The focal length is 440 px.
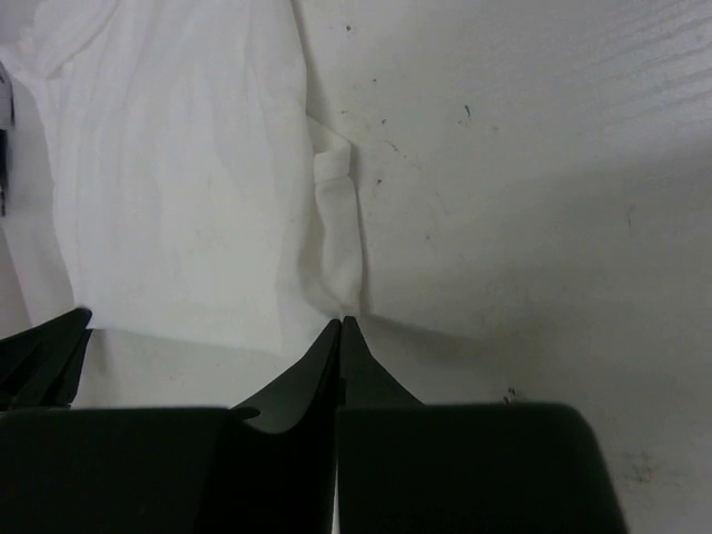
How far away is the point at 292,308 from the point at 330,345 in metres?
0.062

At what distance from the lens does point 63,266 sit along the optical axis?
41.4cm

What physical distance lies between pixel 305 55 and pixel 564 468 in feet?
0.478

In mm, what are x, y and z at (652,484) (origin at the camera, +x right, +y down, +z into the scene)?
(69, 50, 101)

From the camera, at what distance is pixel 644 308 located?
0.308ft

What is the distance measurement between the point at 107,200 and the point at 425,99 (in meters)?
0.261

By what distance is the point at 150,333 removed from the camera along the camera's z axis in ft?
0.972

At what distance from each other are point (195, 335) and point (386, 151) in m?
0.171

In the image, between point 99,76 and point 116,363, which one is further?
point 116,363

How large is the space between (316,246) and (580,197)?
0.292 feet

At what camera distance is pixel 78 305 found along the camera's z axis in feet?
1.312

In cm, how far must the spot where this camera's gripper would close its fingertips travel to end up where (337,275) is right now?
1.9

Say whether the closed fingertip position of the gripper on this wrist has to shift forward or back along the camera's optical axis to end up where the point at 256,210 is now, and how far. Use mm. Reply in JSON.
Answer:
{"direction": "forward", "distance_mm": 32}

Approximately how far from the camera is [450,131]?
0.116 meters

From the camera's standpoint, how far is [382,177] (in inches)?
5.28

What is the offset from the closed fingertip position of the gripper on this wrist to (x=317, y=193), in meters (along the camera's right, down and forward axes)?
(-0.009, -0.046, 0.002)

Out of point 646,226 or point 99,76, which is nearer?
point 646,226

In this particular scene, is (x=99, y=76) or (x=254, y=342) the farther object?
(x=99, y=76)

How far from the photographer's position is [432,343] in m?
0.135

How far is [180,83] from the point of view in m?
0.201

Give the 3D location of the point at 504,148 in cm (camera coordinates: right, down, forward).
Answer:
(3.6, -3.0, 10.7)

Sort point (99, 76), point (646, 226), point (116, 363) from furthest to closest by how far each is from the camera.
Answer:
point (116, 363)
point (99, 76)
point (646, 226)

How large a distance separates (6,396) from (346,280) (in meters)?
0.325

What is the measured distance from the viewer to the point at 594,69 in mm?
90

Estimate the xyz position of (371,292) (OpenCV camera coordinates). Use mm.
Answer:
(4, 7, 148)

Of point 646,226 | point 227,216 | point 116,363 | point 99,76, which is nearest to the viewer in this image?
point 646,226

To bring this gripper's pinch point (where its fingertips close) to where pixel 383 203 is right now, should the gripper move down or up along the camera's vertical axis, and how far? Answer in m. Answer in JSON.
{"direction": "up", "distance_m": 0.040}
